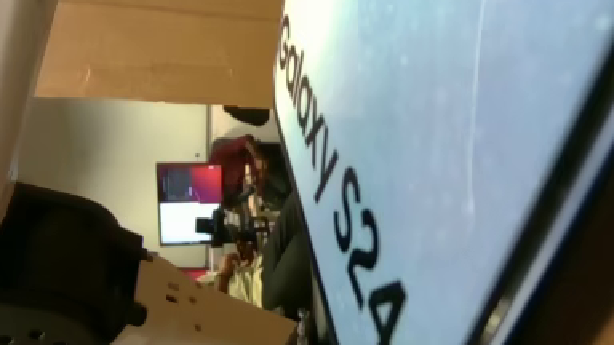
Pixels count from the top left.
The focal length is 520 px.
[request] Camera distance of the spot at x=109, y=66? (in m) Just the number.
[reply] 0.772
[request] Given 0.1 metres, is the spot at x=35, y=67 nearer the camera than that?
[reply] No.
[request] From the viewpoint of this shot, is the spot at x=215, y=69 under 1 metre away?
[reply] Yes.
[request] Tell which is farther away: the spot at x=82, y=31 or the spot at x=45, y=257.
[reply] spot at x=82, y=31
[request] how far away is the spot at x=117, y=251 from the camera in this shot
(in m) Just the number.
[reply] 0.326
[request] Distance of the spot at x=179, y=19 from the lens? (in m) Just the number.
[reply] 0.759
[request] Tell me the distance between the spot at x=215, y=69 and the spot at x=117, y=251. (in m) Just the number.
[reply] 0.518
